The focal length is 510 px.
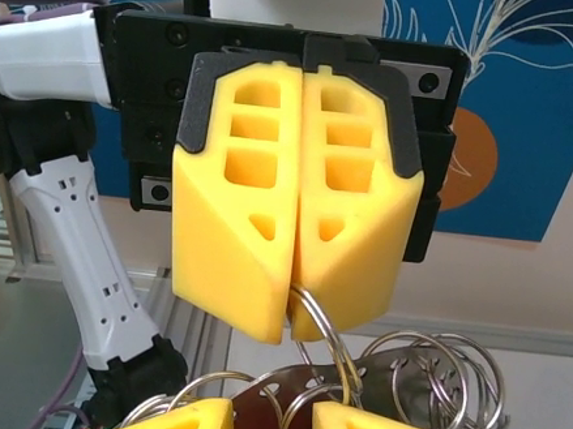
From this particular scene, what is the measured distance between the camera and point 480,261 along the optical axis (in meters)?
0.81

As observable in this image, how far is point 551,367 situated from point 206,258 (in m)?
0.79

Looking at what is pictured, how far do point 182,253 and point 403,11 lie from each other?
59.8cm

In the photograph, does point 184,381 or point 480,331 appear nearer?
point 184,381

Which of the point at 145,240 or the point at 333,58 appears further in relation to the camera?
the point at 145,240

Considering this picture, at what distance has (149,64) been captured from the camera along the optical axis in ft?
0.46

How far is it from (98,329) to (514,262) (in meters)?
0.64

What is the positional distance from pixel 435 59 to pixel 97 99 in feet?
0.78

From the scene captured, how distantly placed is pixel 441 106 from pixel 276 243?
0.312ft

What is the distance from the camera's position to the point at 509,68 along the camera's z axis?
65.3 centimetres

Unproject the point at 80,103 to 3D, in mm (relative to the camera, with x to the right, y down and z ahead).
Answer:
(-179, -96, 442)

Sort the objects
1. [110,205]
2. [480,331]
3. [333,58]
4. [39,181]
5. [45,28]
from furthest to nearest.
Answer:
[480,331] → [110,205] → [39,181] → [45,28] → [333,58]

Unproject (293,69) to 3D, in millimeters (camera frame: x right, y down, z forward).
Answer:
(1, -33, 119)

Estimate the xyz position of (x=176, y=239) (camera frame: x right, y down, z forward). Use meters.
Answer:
(-0.022, 0.005, 0.101)

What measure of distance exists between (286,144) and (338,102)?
23 millimetres

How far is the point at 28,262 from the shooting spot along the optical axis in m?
0.79

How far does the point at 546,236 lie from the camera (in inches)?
30.70

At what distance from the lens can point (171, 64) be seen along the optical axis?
141 mm

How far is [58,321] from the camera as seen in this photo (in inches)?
27.28

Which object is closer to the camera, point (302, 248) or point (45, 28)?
point (302, 248)

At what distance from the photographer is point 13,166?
426mm

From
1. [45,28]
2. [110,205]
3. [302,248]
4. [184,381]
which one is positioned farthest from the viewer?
[110,205]

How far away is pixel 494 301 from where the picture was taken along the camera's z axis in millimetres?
848
